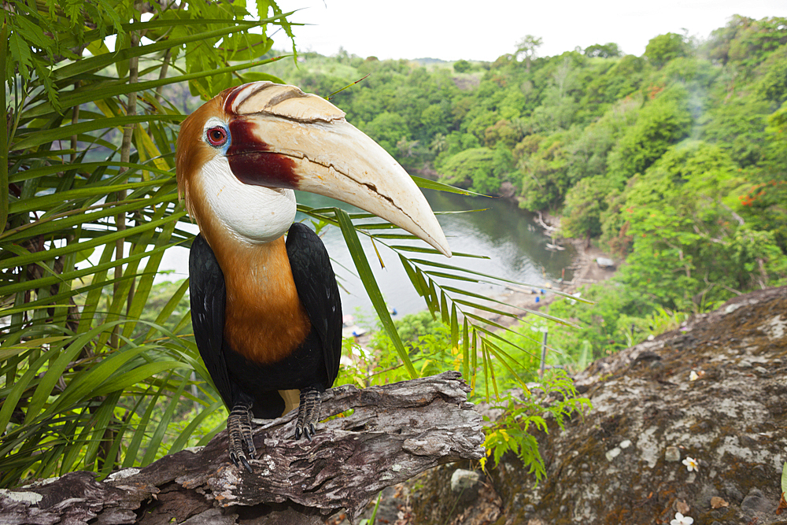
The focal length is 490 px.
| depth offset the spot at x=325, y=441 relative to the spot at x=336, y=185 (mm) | 102 |
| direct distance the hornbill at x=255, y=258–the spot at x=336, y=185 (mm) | 128 |
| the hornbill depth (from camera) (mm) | 503 |
